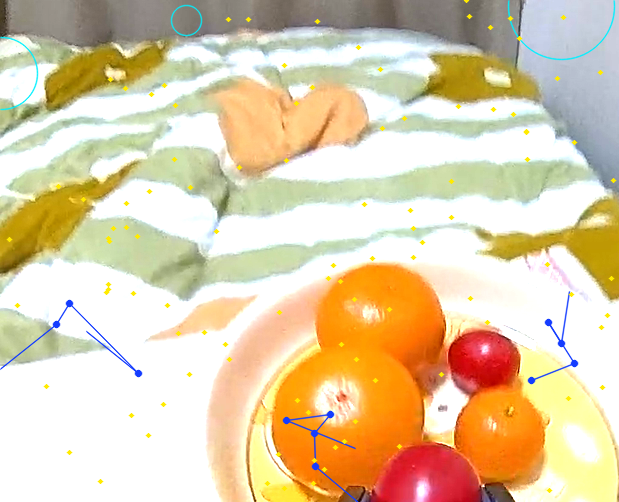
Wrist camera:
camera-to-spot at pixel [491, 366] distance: 10.4 in
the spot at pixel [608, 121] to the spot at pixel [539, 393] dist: 33.5 in
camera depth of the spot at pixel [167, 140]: 30.2 in
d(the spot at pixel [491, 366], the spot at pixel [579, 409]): 2.0 in
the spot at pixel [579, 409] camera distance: 10.5 in
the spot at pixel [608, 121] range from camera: 38.3 in
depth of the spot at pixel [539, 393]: 10.8 in
